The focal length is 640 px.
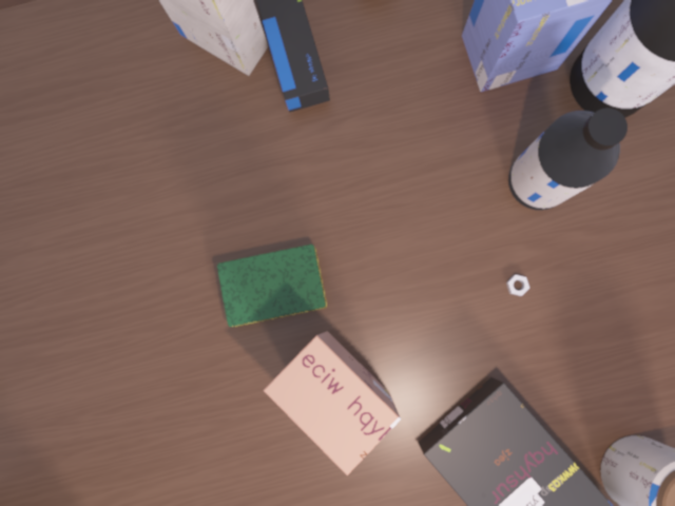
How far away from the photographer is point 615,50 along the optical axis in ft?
1.901

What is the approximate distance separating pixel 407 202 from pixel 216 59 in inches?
10.51

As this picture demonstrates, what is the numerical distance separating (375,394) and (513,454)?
188 mm

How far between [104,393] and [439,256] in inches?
15.16

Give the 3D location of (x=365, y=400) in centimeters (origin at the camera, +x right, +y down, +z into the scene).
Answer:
(2.2, 11.5, 49.8)

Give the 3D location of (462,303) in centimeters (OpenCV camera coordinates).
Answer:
(13.2, 5.3, 67.7)

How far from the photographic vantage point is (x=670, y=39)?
510 millimetres

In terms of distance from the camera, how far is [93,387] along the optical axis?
68.0 cm

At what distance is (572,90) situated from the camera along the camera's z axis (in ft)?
2.274

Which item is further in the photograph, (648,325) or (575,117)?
(648,325)

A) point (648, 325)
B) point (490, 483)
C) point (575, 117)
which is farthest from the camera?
point (648, 325)

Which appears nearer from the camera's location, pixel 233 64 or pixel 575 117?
pixel 575 117

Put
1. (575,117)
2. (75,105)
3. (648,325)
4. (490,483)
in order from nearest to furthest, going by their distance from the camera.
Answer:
(575,117), (490,483), (648,325), (75,105)

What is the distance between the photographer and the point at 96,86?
0.715 m

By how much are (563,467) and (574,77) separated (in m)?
0.400

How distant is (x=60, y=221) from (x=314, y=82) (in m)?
0.317

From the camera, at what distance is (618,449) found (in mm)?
632

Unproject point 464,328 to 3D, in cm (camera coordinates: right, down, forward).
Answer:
(13.4, 8.0, 67.4)

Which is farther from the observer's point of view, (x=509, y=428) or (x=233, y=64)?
(x=233, y=64)

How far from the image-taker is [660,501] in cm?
52.7

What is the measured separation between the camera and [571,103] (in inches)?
27.35

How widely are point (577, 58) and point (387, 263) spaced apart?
30.1 cm

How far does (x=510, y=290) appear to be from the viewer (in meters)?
0.666
